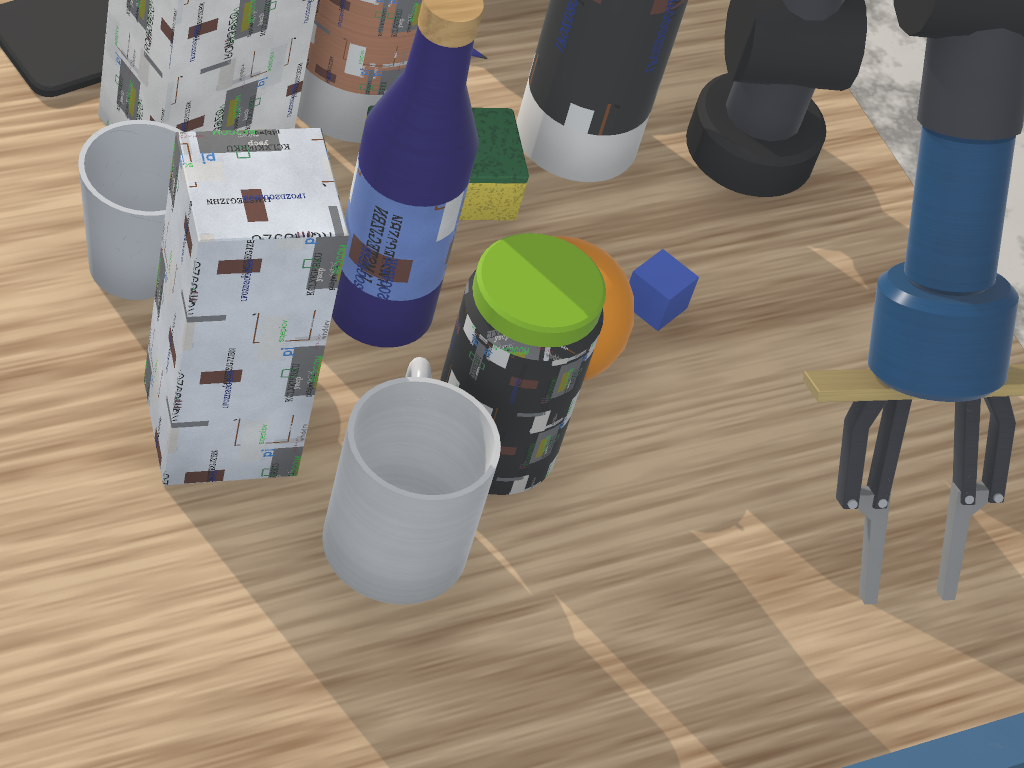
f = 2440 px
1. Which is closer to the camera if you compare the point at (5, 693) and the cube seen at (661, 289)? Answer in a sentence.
Between the point at (5, 693) and the cube seen at (661, 289), the one more in the foreground is the point at (5, 693).
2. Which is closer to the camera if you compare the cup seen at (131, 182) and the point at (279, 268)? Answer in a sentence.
Between the cup seen at (131, 182) and the point at (279, 268), the one more in the foreground is the point at (279, 268).
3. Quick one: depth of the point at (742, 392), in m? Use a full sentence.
The camera's distance to the point at (742, 392) comes out to 1.38 metres.
